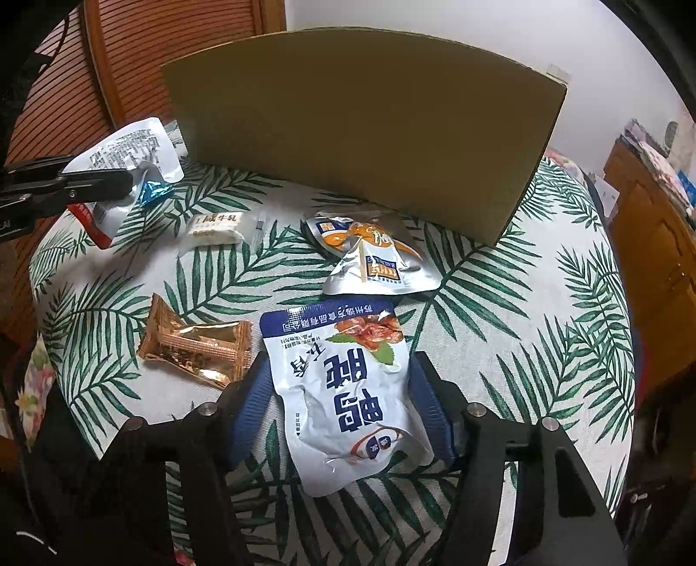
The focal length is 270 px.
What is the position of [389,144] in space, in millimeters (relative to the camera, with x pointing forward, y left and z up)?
(143, -30, 87)

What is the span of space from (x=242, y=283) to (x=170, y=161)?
0.316 ft

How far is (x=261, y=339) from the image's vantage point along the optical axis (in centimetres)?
13.4

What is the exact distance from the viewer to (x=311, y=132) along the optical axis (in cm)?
15.9

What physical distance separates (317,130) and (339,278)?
0.102 meters

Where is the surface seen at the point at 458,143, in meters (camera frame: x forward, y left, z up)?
(0.120, -0.065, 0.080)

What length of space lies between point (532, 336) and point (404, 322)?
8.4 centimetres

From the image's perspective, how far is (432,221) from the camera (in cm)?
17.7

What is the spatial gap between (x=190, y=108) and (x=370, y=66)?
175mm

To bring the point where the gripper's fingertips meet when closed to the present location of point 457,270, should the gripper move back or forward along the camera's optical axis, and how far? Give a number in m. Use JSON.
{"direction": "forward", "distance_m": 0.028}

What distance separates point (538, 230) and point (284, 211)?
0.697 feet

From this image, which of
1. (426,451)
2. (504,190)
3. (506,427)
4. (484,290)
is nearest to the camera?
(506,427)

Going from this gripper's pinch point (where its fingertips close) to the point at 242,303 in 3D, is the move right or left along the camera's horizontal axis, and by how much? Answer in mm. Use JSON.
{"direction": "left", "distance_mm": 57}

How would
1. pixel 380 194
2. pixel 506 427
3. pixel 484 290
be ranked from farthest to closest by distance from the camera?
pixel 380 194 > pixel 484 290 > pixel 506 427

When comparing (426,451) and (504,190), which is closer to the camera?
(426,451)

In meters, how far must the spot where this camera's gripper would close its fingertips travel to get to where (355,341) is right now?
0.018

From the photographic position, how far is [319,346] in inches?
4.64

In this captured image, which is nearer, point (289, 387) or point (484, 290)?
point (289, 387)

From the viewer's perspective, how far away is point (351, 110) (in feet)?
0.437

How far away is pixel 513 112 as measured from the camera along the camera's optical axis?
0.090 metres

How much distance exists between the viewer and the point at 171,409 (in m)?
0.110

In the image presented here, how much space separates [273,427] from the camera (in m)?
0.109

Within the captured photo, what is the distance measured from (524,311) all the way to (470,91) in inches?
5.16

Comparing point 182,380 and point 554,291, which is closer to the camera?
point 182,380

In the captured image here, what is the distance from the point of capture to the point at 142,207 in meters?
0.205

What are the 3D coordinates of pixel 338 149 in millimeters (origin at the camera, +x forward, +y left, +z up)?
(162, 1, 94)

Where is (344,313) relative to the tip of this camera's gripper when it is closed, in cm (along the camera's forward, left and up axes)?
(0.2, -0.1, 2.5)
